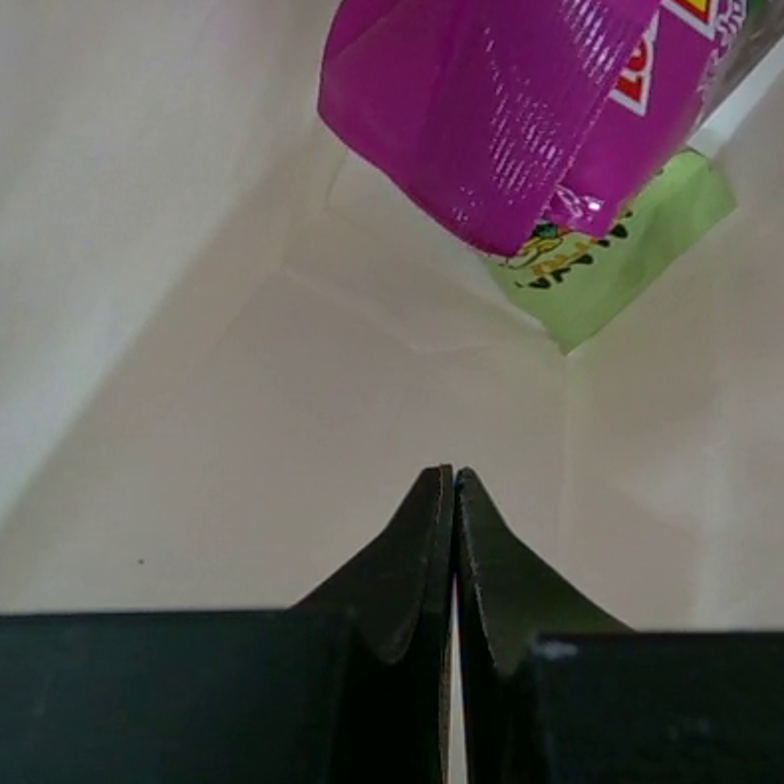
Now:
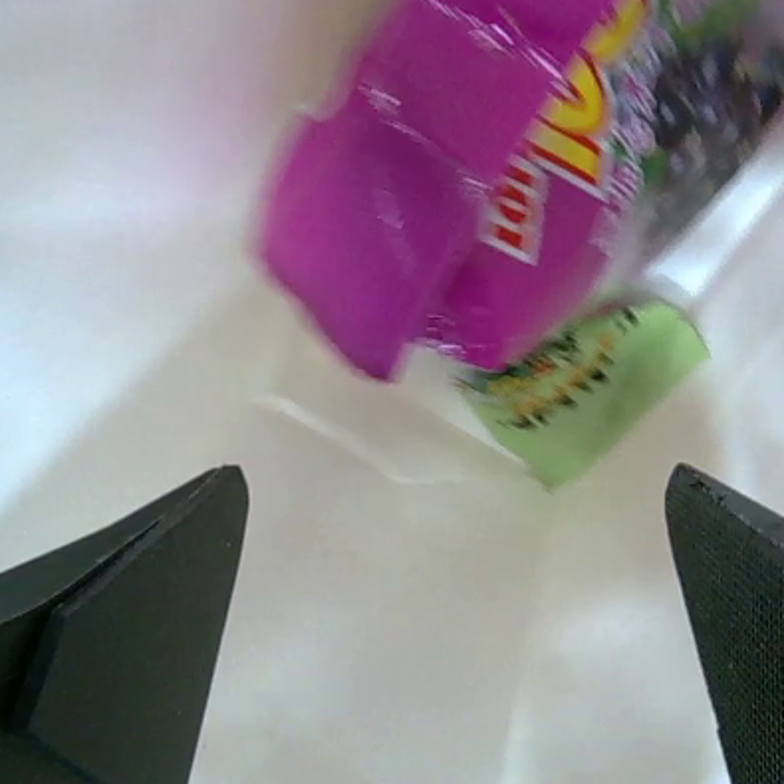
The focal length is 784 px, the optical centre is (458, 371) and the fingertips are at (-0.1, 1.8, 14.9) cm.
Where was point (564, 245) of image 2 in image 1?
[671, 93]
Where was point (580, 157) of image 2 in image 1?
out of view
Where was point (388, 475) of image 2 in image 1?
[409, 345]
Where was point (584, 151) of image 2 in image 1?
out of view
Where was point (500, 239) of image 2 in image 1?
[619, 91]
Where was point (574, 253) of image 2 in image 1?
[679, 102]
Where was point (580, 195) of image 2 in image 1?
[692, 35]
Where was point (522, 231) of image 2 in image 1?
[641, 79]
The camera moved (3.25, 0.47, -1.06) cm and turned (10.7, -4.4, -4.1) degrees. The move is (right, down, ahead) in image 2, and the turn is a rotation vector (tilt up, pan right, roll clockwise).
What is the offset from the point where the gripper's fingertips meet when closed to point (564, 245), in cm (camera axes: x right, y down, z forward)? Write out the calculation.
Same point in image 1: (671, 93)
Lens distortion: small
Corrected for the turn = (671, 93) rotated by (-10.7, 4.4, 4.1) degrees = (740, 262)
Parallax in x = 740 − 564 = 176 px
Pixels from centre = 740 − 458 = 282 px
Depth = (focal length × move right − pixels from centre × move ahead) ÷ parallax = (784 × 3.25 − 282 × (-1.06)) ÷ 176 = (2548 − (-298.92)) ÷ 176 = 2846.92 ÷ 176 = 16.2 cm
Right of the camera = (x − centre x) × depth ÷ focal length = (564 − 458) × 16.2 ÷ 784 = 2.2 cm
Down from the camera = (y − centre y) × depth ÷ focal length = (245 − 371) × 16.2 ÷ 784 = -2.6 cm
From the fingertips = (right, down, depth) − fingertips = (2.2, -2.6, 16.2) − (-0.1, 1.8, 14.9) = (2.3, -4.4, 1.3) cm
Is that point where the fingertips would close? no
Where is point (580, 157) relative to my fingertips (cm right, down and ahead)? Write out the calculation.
Same point in image 1: out of view, so can't triangulate
Depth ≈ 15.4 cm
Right of the camera = (x − centre x) × depth ÷ focal length = (580 − 458) × 15.4 ÷ 784 = 2.4 cm
Down from the camera = (y − centre y) × depth ÷ focal length = (157 − 371) × 15.4 ÷ 784 = -4.2 cm
From the fingertips = (right, down, depth) − fingertips = (2.4, -4.2, 15.4) − (-0.1, 1.8, 14.9) = (2.5, -6.0, 0.5) cm
Is that point where the fingertips would close? no
